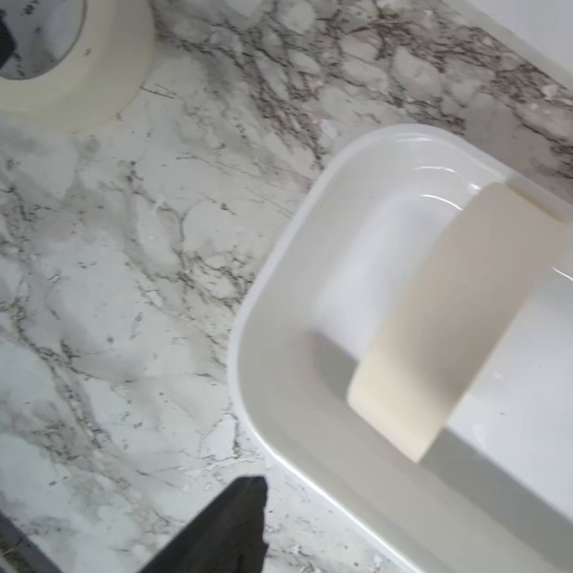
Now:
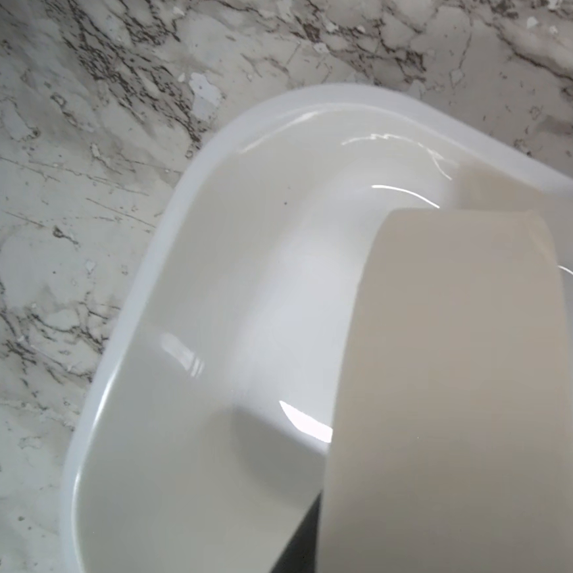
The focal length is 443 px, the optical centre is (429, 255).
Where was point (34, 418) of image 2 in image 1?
[184, 325]
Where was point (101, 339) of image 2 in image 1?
[237, 276]
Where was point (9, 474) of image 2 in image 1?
[161, 361]
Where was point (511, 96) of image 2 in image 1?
[518, 149]
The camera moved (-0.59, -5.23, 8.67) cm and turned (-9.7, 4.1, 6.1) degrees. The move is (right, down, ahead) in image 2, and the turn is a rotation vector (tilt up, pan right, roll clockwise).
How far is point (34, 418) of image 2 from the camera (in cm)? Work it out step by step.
Same point in image 1: (184, 325)
Lens distortion: small, but non-square pixels can throw off triangulation
Depth by eye ≈ 18.4 cm
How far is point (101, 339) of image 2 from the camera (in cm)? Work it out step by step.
Same point in image 1: (237, 276)
Lens distortion: small
Without the rotation = (237, 276) rotated by (9.7, -4.1, -6.1) degrees = (197, 223)
Parallax in y = 223 − 339 = -116 px
Pixels from centre = 223 − 255 = -32 px
Depth = (focal length × move down − pixels from centre × move ahead) ÷ parallax = (443 × (-5.23) − (-32) × 8.67) ÷ (-116) = (-2316.89 − (-277.44)) ÷ (-116) = -2039.45 ÷ (-116) = 17.6 cm
